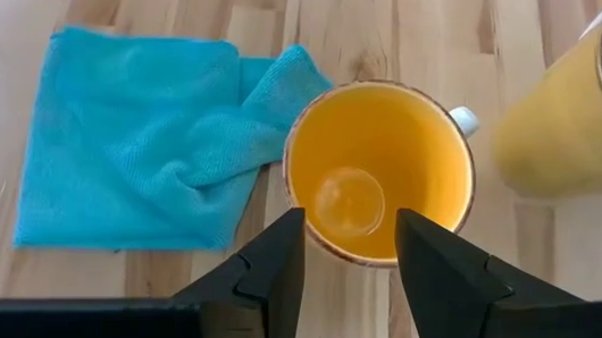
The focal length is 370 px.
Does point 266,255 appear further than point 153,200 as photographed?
No

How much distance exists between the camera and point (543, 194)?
25.5 centimetres

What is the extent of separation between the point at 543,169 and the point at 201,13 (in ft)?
0.922

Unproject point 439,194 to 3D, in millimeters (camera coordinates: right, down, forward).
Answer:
(69, 13, 180)

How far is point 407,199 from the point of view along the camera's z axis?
205mm

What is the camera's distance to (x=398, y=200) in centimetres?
21.2

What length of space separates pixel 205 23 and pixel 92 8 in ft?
0.295

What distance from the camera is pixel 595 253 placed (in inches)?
10.26

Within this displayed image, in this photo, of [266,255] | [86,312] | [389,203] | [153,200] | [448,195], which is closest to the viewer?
[86,312]

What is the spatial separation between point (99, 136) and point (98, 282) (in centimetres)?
9.6

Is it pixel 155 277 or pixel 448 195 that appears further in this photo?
pixel 155 277

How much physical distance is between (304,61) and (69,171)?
176 mm

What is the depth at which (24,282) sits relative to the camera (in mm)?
245

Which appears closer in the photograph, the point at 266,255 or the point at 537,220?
the point at 266,255

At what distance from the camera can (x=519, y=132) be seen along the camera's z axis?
0.780 ft

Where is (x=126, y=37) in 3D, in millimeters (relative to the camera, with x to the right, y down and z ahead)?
(-129, -98, 278)

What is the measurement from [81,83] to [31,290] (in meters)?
0.139

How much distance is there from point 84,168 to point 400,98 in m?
0.207

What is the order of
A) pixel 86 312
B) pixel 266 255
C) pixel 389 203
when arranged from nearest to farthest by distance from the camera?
pixel 86 312 < pixel 266 255 < pixel 389 203

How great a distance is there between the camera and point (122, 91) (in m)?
0.262

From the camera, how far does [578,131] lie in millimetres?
182

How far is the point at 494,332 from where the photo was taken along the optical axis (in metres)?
0.056

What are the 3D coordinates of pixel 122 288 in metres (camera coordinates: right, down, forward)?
(-0.116, 0.078, 0.246)
